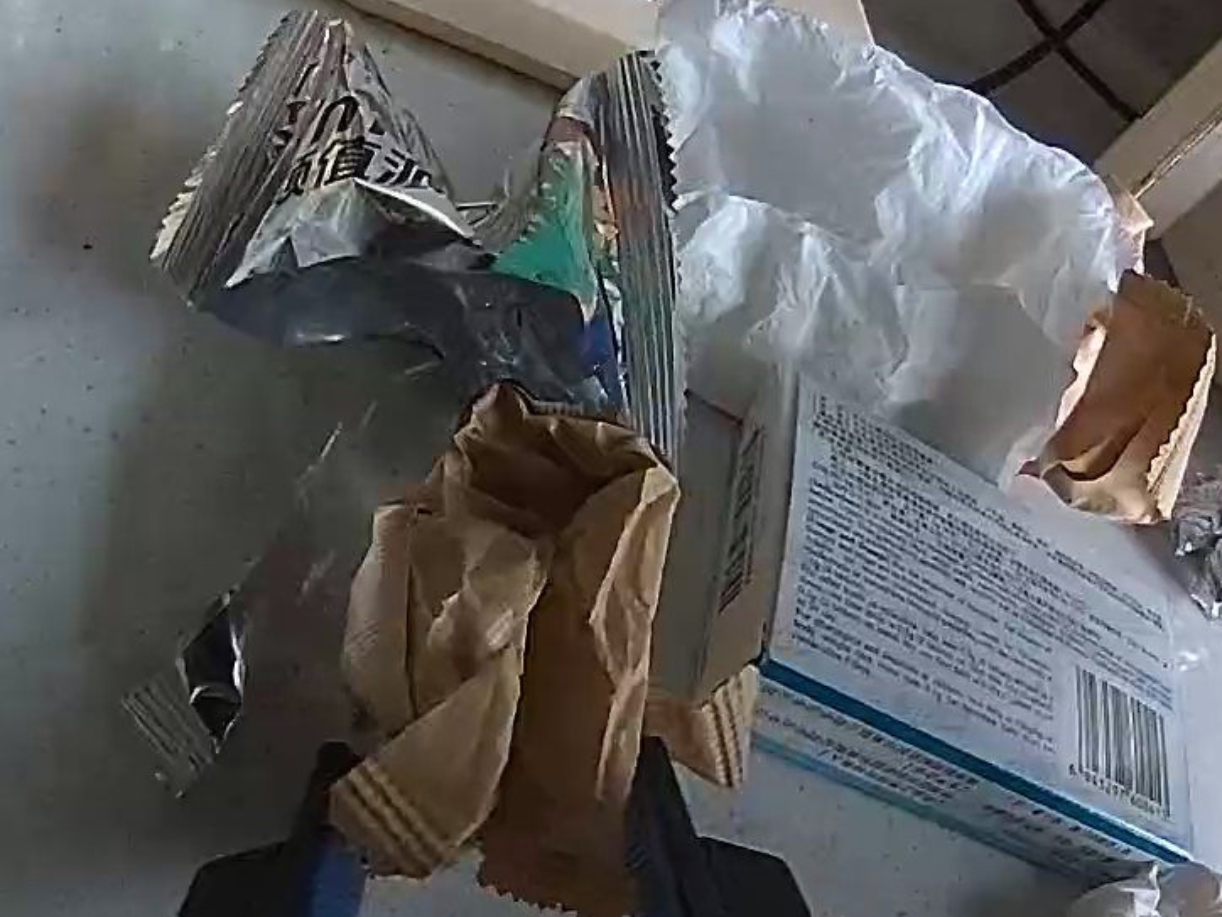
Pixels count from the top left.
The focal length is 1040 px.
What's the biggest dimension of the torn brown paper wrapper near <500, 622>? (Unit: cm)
5.0cm.
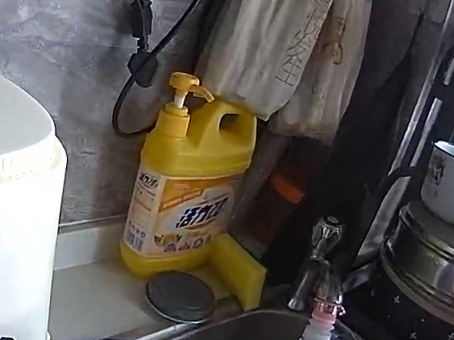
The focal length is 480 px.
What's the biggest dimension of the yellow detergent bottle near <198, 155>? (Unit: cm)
21.5cm.
